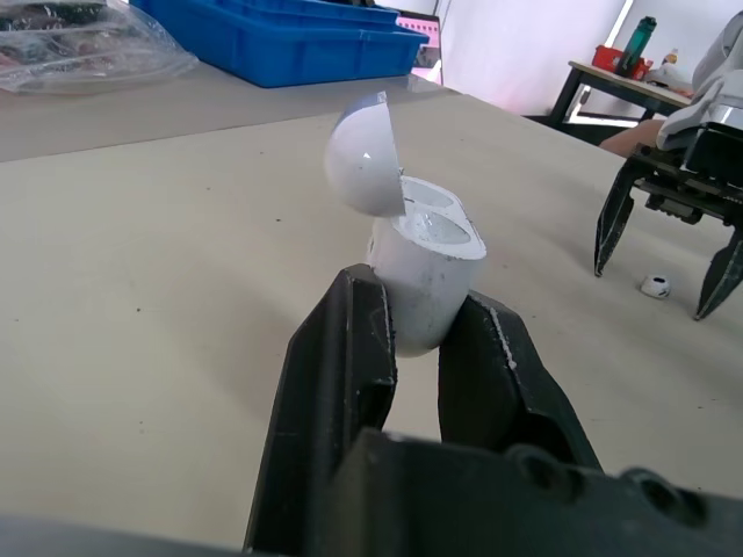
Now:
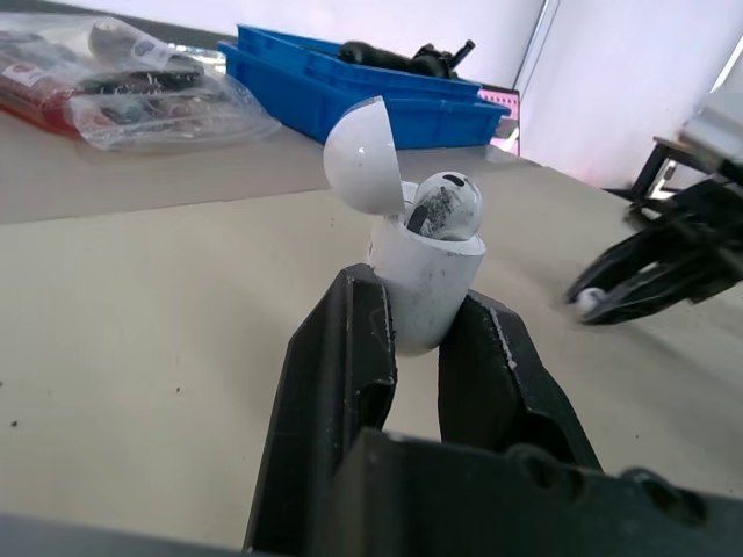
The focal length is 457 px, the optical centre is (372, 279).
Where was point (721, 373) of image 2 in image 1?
[606, 262]
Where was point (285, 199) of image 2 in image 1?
[212, 135]
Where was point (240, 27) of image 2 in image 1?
out of view
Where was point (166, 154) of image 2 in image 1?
[81, 95]
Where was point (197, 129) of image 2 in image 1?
[110, 67]
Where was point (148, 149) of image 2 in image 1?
[60, 90]
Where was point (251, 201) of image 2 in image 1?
[178, 138]
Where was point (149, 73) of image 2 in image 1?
[46, 6]
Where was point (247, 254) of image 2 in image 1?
[183, 188]
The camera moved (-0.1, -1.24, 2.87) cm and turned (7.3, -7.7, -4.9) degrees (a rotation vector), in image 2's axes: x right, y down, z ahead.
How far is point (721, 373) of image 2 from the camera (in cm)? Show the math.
In image 1: (606, 262)
Lens distortion: too large to triangulate
Estimated depth ≈ 26.9 cm
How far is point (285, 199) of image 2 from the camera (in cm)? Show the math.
In image 1: (212, 135)
Lens distortion: small
Without the rotation = (212, 135) rotated by (-7.3, 7.7, 4.9) degrees = (292, 191)
Shift in y = 191 - 199 = -8 px, too small to triangulate
Estimated depth ≈ 33.5 cm
